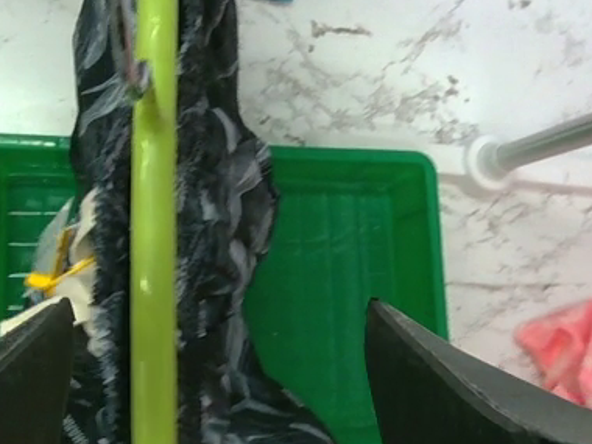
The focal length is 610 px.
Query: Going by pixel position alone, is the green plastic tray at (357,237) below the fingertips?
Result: No.
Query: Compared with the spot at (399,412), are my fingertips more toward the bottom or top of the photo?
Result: The fingertips are closer to the top edge than the spot at (399,412).
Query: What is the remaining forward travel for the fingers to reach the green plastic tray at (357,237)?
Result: That'd be 28.1 cm.
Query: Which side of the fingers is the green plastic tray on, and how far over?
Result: Probably 12.2 cm right.
